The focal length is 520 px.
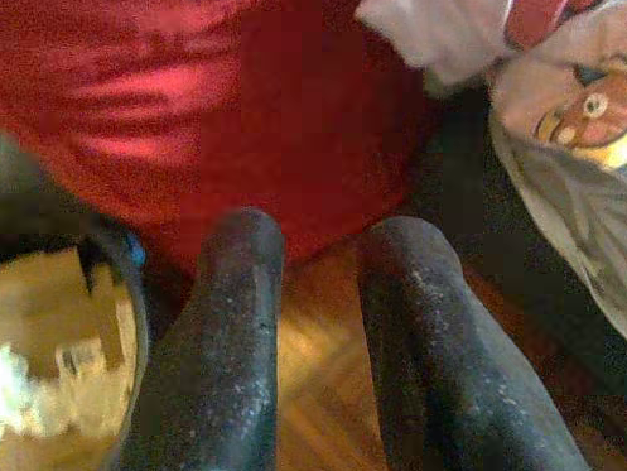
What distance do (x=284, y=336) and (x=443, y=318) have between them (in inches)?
25.04

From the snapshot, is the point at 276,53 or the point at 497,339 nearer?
the point at 497,339

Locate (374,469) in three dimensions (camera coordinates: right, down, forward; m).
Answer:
(0.073, 0.288, 0.640)

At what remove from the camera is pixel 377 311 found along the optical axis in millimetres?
88

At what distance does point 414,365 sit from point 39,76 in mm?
275

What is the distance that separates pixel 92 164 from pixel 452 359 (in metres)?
0.342

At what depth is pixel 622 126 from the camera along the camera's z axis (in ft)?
0.883

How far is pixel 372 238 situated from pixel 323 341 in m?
0.607

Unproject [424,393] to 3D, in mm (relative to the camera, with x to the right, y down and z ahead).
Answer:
(13, 19, 64)

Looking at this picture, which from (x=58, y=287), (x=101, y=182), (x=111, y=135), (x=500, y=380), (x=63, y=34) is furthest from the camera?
(x=58, y=287)

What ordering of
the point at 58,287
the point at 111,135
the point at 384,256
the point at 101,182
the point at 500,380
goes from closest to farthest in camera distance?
the point at 500,380 < the point at 384,256 < the point at 111,135 < the point at 101,182 < the point at 58,287

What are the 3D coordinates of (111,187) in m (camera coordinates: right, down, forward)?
(-0.158, -0.037, 0.385)

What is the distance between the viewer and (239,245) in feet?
0.278

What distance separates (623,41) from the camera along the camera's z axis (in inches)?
10.63

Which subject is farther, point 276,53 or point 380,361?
point 276,53

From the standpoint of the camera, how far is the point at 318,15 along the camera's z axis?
0.337 metres

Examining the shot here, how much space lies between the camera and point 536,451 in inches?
2.17

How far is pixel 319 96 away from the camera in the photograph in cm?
41.7

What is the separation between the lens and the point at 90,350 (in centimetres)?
55.7

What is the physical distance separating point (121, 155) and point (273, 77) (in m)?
0.123

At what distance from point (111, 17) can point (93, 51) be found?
0.076 ft

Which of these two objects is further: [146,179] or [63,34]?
[146,179]

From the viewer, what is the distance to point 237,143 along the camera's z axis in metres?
0.409
